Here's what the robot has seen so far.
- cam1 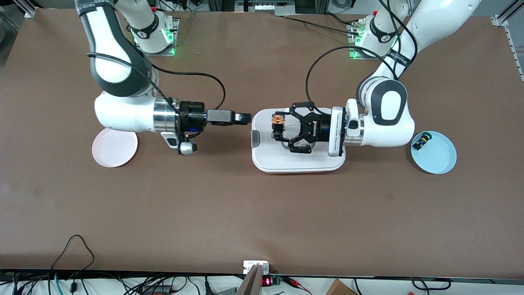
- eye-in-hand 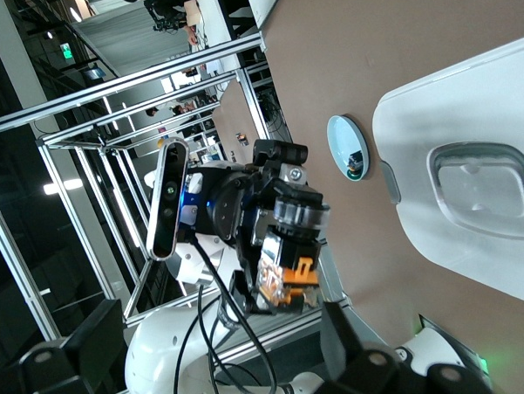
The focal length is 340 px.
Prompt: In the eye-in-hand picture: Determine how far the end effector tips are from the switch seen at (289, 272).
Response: 53 millimeters

